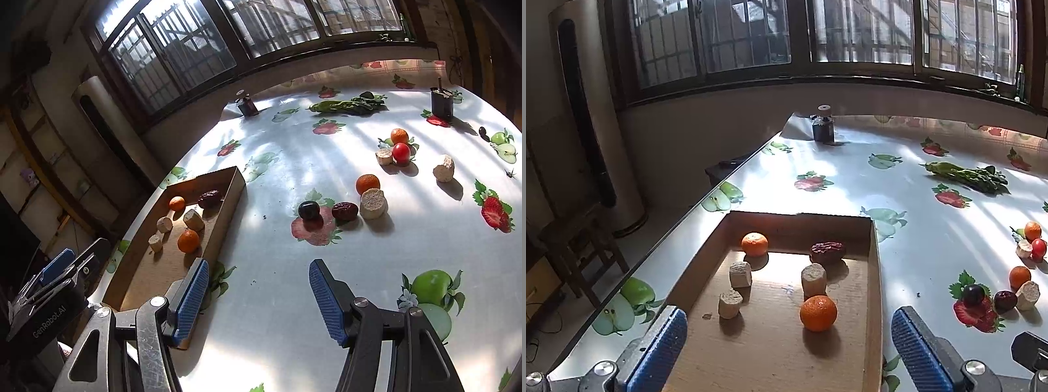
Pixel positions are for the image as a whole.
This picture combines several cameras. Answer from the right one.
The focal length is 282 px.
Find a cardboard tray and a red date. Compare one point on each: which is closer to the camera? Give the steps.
Cardboard tray: at (871, 334), depth: about 24.4 cm
Red date: at (828, 250), depth: about 32.8 cm
Comparison: 24.4 < 32.8
Closer: cardboard tray
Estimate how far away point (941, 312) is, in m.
0.27
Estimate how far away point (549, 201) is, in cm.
132.4
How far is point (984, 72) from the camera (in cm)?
104.3
